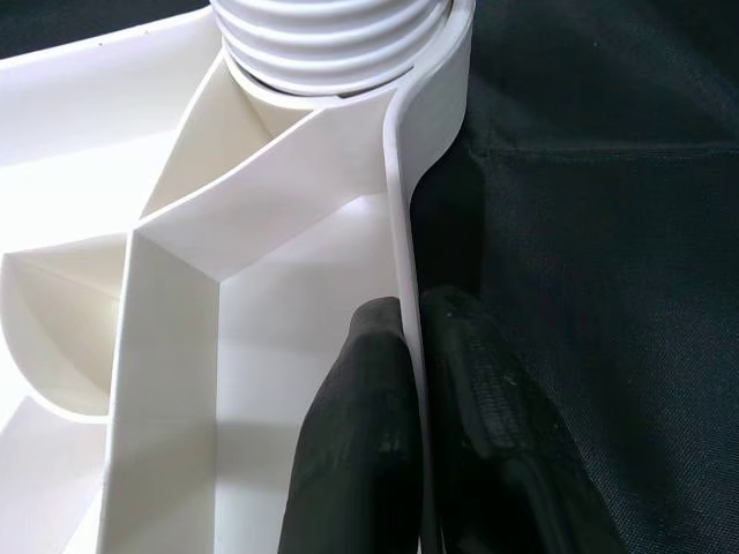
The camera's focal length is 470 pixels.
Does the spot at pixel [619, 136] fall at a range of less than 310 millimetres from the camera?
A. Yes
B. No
A
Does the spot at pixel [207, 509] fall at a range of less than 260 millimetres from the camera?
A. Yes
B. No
A
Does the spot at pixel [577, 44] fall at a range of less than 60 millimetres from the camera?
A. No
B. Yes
A
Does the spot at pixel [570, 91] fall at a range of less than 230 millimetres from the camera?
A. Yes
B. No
A
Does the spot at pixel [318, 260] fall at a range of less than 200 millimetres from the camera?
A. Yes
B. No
A
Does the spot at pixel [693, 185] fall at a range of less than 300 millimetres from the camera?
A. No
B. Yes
B
